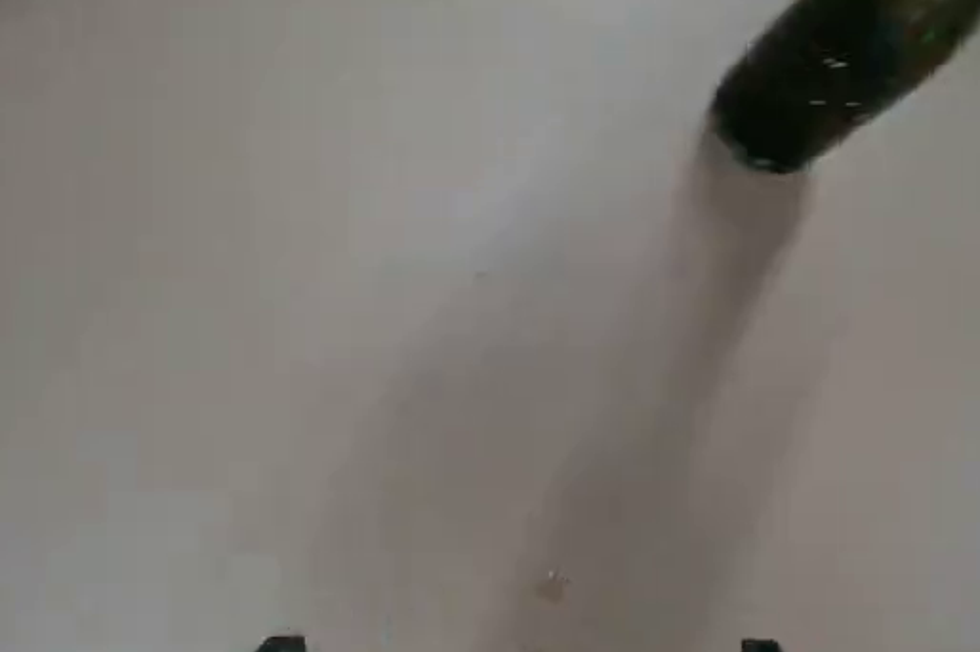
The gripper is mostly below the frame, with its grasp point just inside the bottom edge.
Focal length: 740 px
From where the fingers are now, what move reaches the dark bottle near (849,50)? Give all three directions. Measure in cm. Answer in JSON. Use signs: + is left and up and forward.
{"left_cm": -15.7, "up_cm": 21.5, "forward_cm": 27.7}

